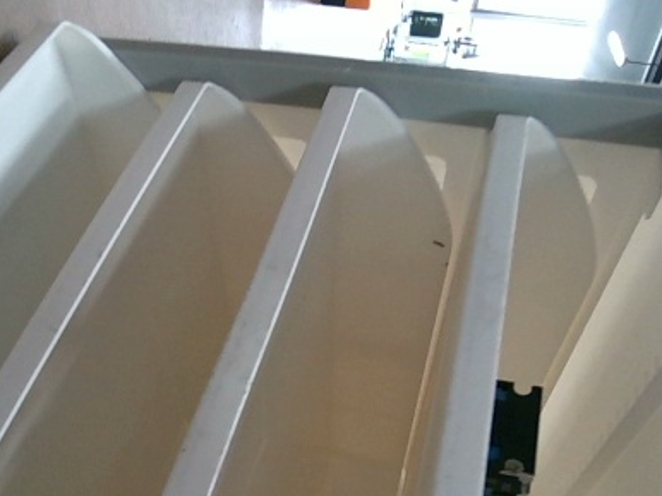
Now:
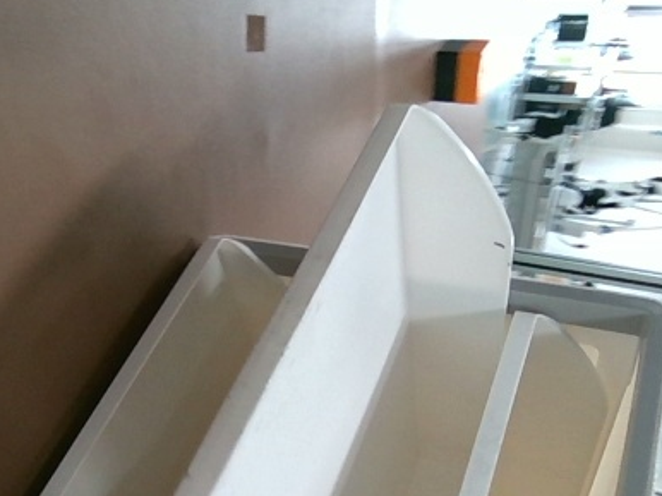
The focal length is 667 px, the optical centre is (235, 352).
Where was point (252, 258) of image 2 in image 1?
[110, 58]
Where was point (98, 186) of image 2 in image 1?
out of view
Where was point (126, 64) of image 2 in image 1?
out of view
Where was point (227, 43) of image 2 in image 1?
out of view
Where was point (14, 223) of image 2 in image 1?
out of view
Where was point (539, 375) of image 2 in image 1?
[519, 219]
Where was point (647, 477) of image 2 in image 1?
out of view
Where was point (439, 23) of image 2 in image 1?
out of view
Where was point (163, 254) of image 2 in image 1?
out of view
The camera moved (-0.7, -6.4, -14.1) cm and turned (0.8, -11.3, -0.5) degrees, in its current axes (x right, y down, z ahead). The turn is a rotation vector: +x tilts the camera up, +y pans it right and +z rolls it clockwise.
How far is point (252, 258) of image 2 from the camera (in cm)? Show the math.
In image 1: (110, 58)
Lens distortion: small
With the camera's turn undone = (110, 58) rotated by (-0.8, 11.3, 0.5) degrees = (246, 73)
Shift in y = 73 - 258 = -185 px
Pixels from centre = 73 - 352 = -279 px
Depth = (focal length * move down - pixels from centre * move ahead) / shift = (667 * (-6.4) - (-279) * (-14.1)) / (-185) = (-4268.8 - 3933.9) / (-185) = -8202.7 / (-185) = 44.3 cm
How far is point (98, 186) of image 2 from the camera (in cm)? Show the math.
In image 1: out of view, so can't triangulate
Depth ≈ 35.7 cm
